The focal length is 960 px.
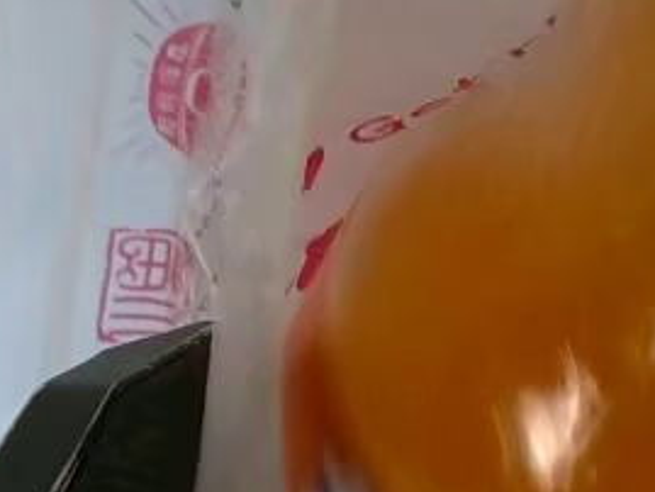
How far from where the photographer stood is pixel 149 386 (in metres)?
0.080

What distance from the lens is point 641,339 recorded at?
0.064 meters

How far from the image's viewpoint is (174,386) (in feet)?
0.272

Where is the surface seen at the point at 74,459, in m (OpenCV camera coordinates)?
(-0.018, 0.015, 0.071)

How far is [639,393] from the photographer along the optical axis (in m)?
0.064

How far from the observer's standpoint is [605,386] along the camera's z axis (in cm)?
6.5

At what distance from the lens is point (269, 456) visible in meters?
0.085

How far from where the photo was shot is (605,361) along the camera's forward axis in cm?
6.5

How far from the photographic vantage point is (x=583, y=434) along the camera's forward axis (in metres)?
0.066

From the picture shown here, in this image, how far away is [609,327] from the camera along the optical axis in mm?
65
